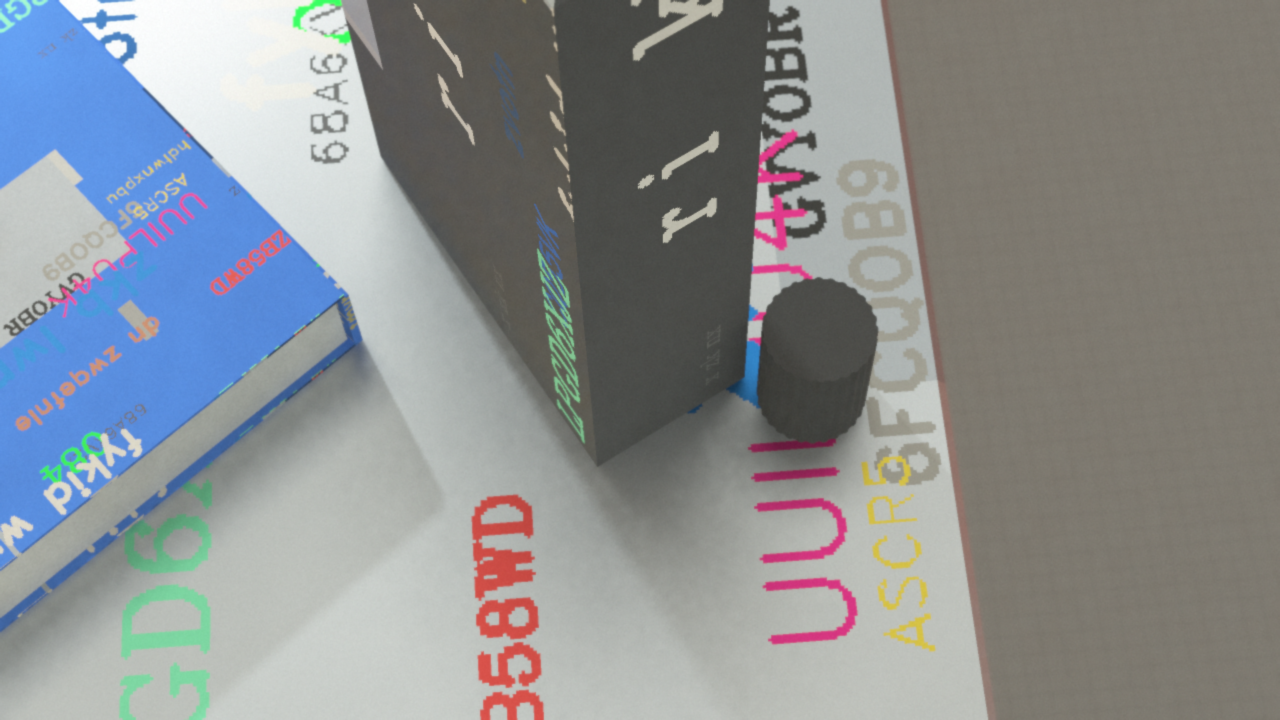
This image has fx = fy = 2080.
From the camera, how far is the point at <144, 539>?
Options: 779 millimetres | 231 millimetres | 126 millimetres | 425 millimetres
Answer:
425 millimetres
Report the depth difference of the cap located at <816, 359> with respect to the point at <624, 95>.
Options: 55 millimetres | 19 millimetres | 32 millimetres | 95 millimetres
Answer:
95 millimetres
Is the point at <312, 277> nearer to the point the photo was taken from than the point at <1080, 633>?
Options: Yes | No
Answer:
Yes
